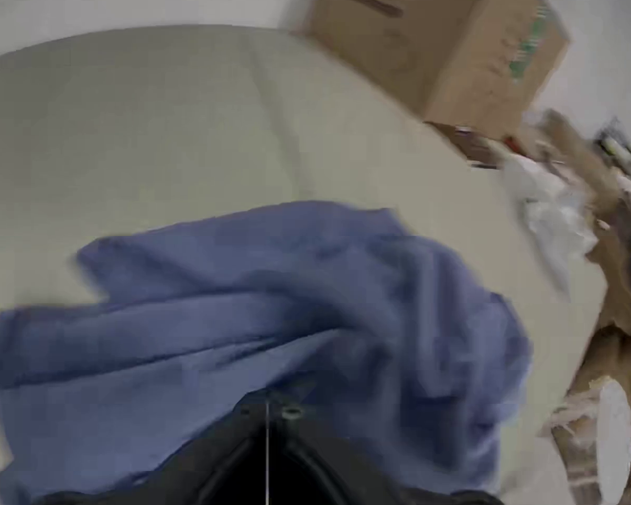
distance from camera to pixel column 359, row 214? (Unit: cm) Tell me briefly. Pixel column 359, row 214 has a depth from the camera of 33.8cm.
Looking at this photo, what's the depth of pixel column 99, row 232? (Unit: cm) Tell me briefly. From the viewpoint of this photo, pixel column 99, row 232 is 21.9cm away.
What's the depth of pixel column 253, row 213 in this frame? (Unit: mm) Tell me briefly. Pixel column 253, row 213 sits 286mm from the camera.
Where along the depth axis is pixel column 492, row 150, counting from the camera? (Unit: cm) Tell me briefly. From the lens, pixel column 492, row 150 is about 75.9cm away.
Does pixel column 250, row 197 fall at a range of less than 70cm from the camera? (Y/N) Y
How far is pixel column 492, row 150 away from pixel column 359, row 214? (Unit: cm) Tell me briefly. Taking depth into account, pixel column 492, row 150 and pixel column 359, row 214 are 68.6cm apart.
